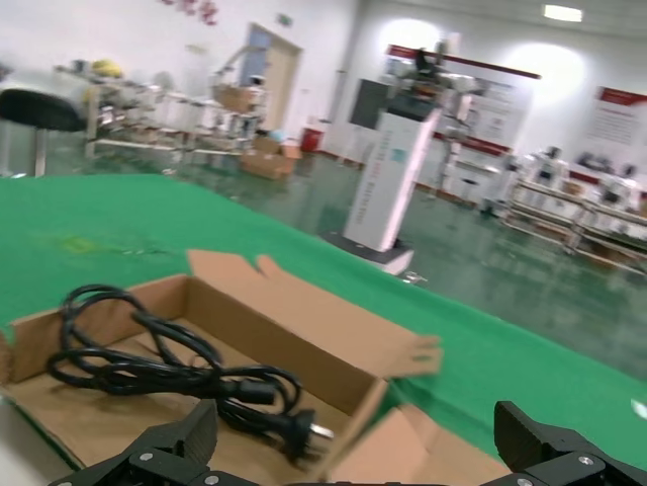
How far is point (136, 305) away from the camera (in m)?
0.345

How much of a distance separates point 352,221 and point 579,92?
201.89 inches

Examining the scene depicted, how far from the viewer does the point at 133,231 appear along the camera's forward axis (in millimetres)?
631

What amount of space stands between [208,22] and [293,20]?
1.436 metres

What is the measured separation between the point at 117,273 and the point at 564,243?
6424mm

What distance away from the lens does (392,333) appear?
1.793 ft

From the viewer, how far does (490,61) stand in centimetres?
594.8

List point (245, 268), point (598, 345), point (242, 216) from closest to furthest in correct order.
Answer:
1. point (245, 268)
2. point (242, 216)
3. point (598, 345)

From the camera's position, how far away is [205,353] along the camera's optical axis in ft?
0.976

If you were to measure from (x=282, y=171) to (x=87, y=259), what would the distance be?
5051 millimetres

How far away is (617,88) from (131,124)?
21.253ft

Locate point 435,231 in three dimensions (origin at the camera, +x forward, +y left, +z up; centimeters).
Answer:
(466.8, -128.9, 16.5)

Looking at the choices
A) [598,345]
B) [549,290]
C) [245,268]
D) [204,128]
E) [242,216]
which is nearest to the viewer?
[245,268]

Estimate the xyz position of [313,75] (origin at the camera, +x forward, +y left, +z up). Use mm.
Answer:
(6437, 192, 2767)

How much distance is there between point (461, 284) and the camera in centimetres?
333.4

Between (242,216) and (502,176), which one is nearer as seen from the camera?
(242,216)

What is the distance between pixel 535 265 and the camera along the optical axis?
444.7cm

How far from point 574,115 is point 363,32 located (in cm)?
349.3

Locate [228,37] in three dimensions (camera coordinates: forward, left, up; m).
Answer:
(5.389, 1.325, 2.839)

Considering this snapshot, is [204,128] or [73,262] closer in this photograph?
[73,262]

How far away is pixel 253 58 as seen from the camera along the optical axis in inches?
228.22

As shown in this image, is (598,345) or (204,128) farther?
(204,128)

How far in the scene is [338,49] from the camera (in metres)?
6.476
